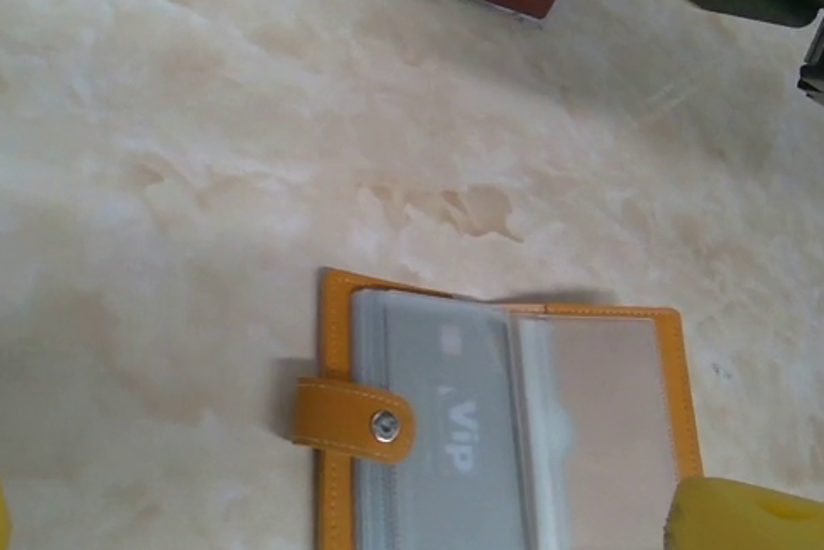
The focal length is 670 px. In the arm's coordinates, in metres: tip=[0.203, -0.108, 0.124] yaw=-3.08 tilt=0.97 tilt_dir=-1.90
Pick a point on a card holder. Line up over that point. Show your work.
Card holder: pixel (598, 439)
Where the gripper would land: (138, 529)
Offset right in the picture ≈ 0.169 m
Offset up in the picture ≈ 0.036 m
Picture right, in the arm's axes = (cos(yaw), sin(yaw)) = (cos(-3.08), sin(-3.08)) = (-0.998, -0.062)
Picture up, in the arm's axes = (-sin(yaw), cos(yaw)) = (0.062, -0.998)
Move = offset right × picture right + offset up × picture up = 0.169 × (-0.998, -0.062) + 0.036 × (0.062, -0.998) = (-0.166, -0.046) m
New position = tip + move = (0.203, -0.108) + (-0.166, -0.046) = (0.037, -0.154) m
Length of the move = √((-0.166)² + (-0.046)²) = 0.172 m
Lined up before the move (within 0.02 m)? 0.172 ≥ 0.02, so no
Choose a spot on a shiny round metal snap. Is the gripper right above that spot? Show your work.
Shiny round metal snap: pixel (383, 425)
Where the gripper would land: (138, 529)
Offset right in the picture ≈ 0.064 m
Offset up in the picture ≈ 0.030 m
Picture right, in the arm's axes = (cos(yaw), sin(yaw)) = (cos(-3.08), sin(-3.08)) = (-0.998, -0.062)
Picture up, in the arm's axes = (-sin(yaw), cos(yaw)) = (0.062, -0.998)
Move = offset right × picture right + offset up × picture up = 0.064 × (-0.998, -0.062) + 0.030 × (0.062, -0.998) = (-0.062, -0.034) m
New position = tip + move = (0.203, -0.108) + (-0.062, -0.034) = (0.141, -0.142) m
Length of the move = √((-0.062)² + (-0.034)²) = 0.071 m
Lined up (within 0.02 m)? 0.071 ≥ 0.02, so no
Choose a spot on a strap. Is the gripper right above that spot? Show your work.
Strap: pixel (340, 417)
Where the gripper would land: (138, 529)
Offset right in the picture ≈ 0.052 m
Offset up in the picture ≈ 0.033 m
Picture right, in the arm's axes = (cos(yaw), sin(yaw)) = (cos(-3.08), sin(-3.08)) = (-0.998, -0.062)
Picture up, in the arm's axes = (-sin(yaw), cos(yaw)) = (0.062, -0.998)
Move = offset right × picture right + offset up × picture up = 0.052 × (-0.998, -0.062) + 0.033 × (0.062, -0.998) = (-0.050, -0.036) m
New position = tip + move = (0.203, -0.108) + (-0.050, -0.036) = (0.153, -0.144) m
Length of the move = √((-0.050)² + (-0.036)²) = 0.062 m
Lined up (within 0.02 m)? 0.062 ≥ 0.02, so no
